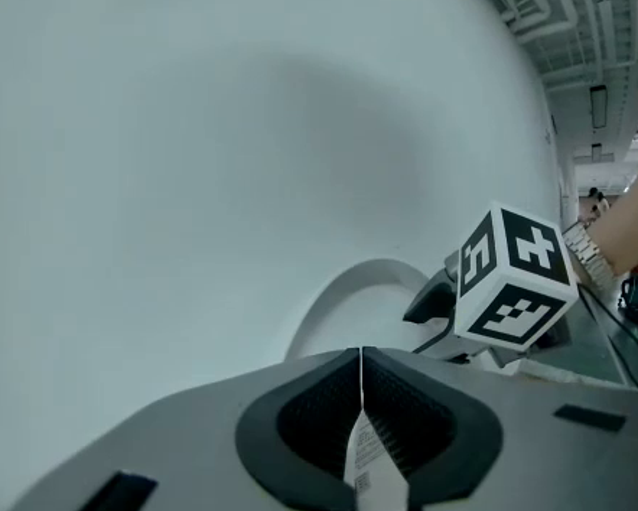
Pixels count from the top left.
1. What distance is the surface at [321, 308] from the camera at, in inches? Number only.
9.5
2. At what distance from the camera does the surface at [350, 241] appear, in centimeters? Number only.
30.8
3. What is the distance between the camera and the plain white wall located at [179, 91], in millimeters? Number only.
200
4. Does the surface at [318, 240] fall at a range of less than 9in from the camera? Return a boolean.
false
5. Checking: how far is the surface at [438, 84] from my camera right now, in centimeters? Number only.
37.0
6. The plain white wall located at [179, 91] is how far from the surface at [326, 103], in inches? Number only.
7.6
